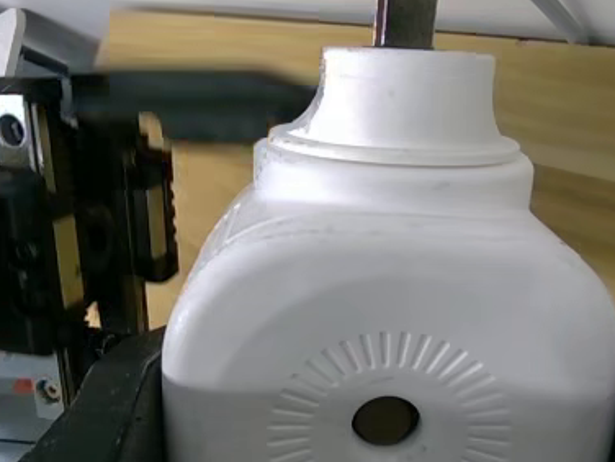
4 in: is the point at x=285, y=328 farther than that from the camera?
No.
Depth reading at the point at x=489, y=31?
Depth: 12.3 in.
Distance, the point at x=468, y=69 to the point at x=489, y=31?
~10.3 in
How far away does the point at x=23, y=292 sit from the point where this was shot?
Roughly 5.0 in.
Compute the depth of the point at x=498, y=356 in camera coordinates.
The camera is 2.8 in from the point at x=498, y=356.
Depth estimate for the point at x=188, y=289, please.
Around 2.9 in.
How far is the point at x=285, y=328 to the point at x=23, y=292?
Straight line: 3.0 in.
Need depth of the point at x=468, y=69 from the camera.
Roughly 2.9 in from the viewpoint.
